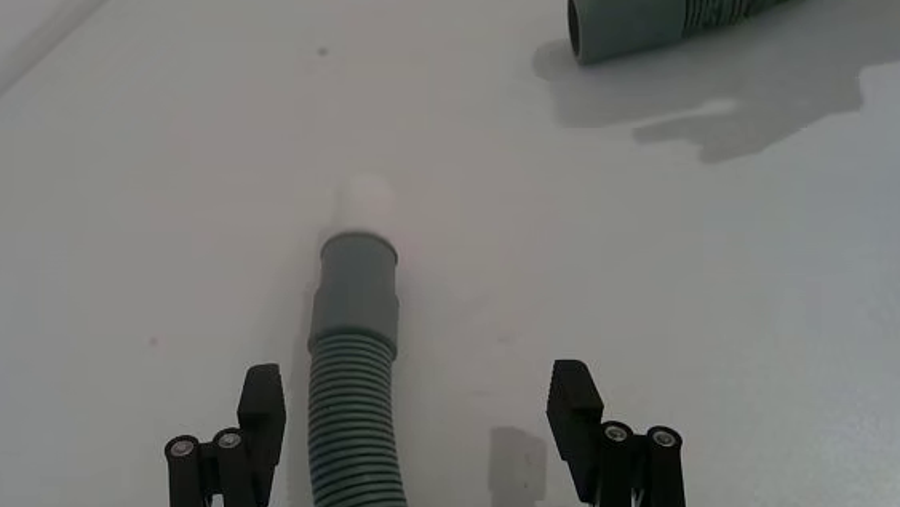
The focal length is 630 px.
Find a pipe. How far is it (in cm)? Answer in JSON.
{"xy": [357, 437], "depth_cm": 18.4}
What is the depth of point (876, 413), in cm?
18.4
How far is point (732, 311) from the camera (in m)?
0.212
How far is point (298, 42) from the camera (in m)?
0.357
